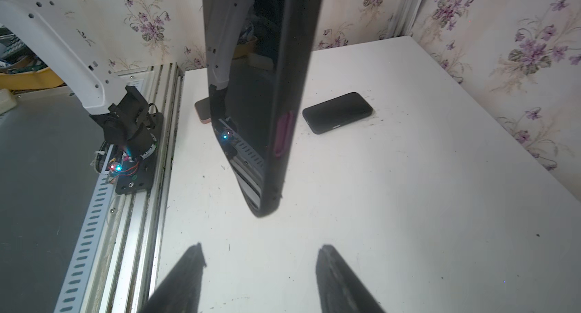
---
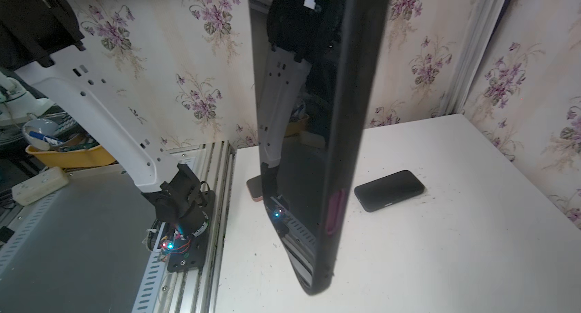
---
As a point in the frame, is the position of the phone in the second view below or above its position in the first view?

below

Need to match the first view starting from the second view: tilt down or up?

down

